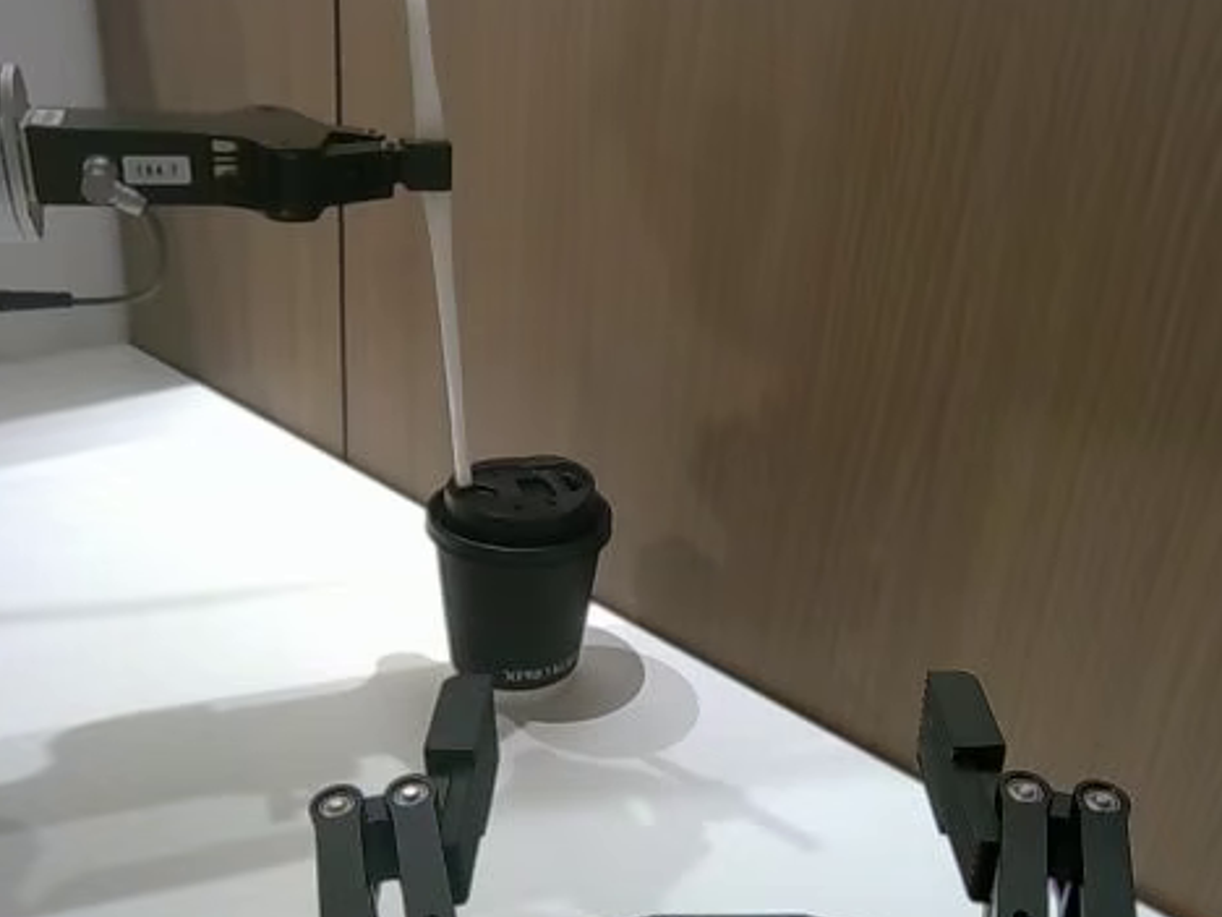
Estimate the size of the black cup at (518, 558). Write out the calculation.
Actual size ≈ 11.2 cm
Opposite edges: (518, 458), (518, 688)
Apparent size = 688 - 458 = 230 px
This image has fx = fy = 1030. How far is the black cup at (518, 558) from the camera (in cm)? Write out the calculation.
Distance from the camera = focal length · actual size / apparent size = 1030 · 11.2 / 230 = 50.2 cm
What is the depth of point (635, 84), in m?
0.49
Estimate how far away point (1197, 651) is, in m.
0.39
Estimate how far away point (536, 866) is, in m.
0.41
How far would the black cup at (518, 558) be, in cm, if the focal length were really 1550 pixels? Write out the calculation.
Distance from the camera = focal length · actual size / apparent size = 1550 · 11.2 / 230 = 75.5 cm
